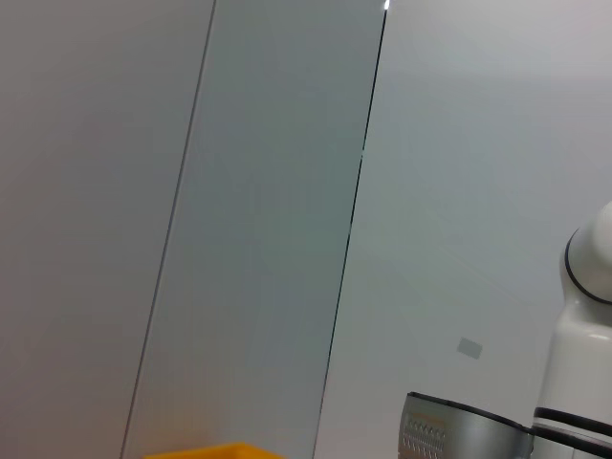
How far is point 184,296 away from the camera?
1.823 ft

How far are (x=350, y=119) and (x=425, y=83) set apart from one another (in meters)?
0.133

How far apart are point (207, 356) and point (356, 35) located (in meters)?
0.509

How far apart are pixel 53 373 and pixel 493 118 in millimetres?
659

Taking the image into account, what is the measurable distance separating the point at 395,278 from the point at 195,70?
0.438m

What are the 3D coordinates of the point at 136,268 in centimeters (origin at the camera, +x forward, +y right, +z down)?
(49.8, -13.9, 3.1)

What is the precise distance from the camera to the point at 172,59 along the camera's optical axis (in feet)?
1.692

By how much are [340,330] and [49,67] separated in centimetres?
57.1

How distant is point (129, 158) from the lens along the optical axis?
0.481 m

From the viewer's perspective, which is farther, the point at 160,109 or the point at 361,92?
the point at 361,92

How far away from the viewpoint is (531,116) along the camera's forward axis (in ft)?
2.649

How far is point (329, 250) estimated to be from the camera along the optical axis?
32.64 inches

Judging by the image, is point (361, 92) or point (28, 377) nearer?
point (28, 377)

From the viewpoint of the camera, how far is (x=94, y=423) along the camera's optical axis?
1.550ft

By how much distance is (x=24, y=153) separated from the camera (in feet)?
1.304

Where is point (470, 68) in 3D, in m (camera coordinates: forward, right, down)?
(0.857, 0.250, -0.240)

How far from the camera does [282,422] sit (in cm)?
74.8

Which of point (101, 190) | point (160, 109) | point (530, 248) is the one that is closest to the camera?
point (101, 190)

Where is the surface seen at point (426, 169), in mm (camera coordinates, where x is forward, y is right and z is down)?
(854, 186, -92)

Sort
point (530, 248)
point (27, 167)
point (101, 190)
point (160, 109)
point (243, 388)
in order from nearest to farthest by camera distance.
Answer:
point (27, 167)
point (101, 190)
point (160, 109)
point (243, 388)
point (530, 248)

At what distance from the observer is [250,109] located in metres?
0.627

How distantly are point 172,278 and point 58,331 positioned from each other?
124 mm

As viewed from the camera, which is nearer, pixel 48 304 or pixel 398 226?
pixel 48 304
